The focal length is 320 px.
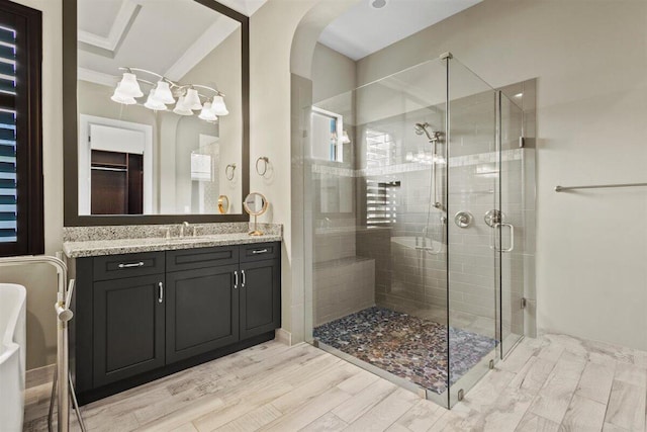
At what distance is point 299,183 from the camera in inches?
107

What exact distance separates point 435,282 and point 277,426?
1.51 m

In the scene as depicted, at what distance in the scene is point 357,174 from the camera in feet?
9.79

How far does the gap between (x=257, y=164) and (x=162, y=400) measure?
6.43 feet

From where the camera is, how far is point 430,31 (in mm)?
3486

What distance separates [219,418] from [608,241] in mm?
2972

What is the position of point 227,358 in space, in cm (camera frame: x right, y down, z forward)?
(-72, 108, 241)

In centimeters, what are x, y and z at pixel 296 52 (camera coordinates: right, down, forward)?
(-23, -139, 270)

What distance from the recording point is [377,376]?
84.4 inches

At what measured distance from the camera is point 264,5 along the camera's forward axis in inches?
115

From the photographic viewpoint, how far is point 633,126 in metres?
2.32

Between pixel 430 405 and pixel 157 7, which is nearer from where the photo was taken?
pixel 430 405

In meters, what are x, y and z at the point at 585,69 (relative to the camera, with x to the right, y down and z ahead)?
(2.06, -1.15, 2.50)

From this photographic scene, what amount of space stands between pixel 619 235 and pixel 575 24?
169 cm

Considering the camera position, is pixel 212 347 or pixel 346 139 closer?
pixel 212 347

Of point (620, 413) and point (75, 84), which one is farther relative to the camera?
point (75, 84)

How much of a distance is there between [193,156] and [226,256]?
3.44 feet

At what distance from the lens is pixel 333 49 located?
3951mm

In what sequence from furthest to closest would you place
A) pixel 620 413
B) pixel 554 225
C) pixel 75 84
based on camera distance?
pixel 554 225, pixel 75 84, pixel 620 413

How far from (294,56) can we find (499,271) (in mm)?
2456

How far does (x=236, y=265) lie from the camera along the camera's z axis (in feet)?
7.98

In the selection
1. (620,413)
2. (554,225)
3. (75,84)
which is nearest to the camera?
(620,413)

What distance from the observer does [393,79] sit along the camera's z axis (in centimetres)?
274
